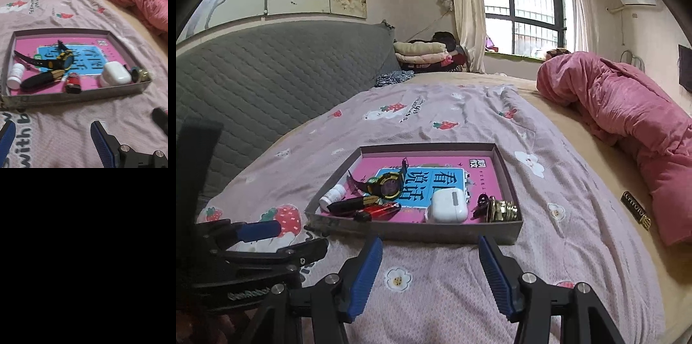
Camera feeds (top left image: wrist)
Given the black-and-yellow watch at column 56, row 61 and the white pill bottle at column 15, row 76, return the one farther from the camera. That would be the black-and-yellow watch.
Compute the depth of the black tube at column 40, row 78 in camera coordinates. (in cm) Depth: 21.1 cm.
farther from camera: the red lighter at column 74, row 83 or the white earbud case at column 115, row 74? The white earbud case, it's more distant.
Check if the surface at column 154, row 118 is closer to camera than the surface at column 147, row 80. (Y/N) Y
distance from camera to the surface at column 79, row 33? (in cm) It's roughly 37.4 cm from the lens.
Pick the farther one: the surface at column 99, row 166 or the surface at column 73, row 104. The surface at column 73, row 104, by depth.
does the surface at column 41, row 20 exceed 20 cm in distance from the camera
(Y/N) Y
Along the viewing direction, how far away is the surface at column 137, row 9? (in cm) 79.5 cm, roughly.
